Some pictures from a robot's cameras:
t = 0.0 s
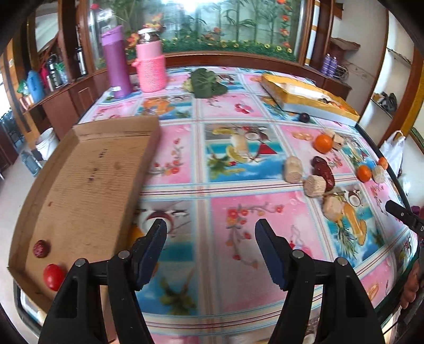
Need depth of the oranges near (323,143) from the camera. 9.0 in.
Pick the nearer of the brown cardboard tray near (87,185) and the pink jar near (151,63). The brown cardboard tray.
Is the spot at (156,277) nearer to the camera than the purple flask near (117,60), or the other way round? The spot at (156,277).
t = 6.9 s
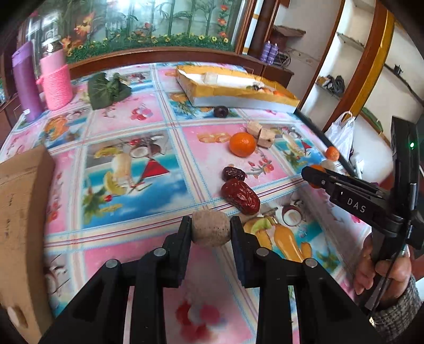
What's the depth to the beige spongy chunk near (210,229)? 4.2 in.
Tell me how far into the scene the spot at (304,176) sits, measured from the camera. 7.0 in.
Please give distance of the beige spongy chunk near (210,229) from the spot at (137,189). 4.0 in.
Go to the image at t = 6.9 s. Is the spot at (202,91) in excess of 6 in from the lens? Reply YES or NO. YES.
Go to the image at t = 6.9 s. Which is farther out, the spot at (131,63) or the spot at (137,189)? The spot at (131,63).
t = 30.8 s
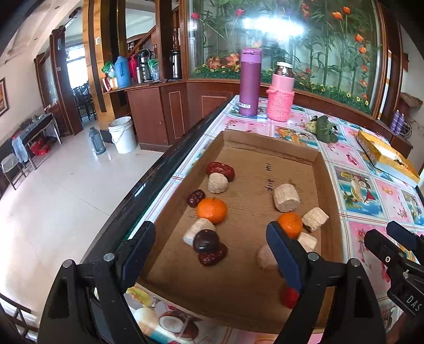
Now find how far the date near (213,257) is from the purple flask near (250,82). 18.0 in.
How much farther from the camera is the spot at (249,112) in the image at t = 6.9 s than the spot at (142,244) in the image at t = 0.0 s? 9.4 in.
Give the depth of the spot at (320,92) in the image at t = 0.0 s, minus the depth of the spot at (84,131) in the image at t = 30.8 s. -79.8 in.
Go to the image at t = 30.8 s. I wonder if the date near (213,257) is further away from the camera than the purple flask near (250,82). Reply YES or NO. NO.
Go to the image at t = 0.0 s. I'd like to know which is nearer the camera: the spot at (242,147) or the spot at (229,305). The spot at (229,305).
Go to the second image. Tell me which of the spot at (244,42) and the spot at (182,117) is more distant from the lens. The spot at (244,42).
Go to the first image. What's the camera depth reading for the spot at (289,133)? 10.8 in.
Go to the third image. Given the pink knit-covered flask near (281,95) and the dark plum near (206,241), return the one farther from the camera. The pink knit-covered flask.
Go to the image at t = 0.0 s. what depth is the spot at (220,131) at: 10.4 in.
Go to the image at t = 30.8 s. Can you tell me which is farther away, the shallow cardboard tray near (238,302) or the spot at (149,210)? The spot at (149,210).
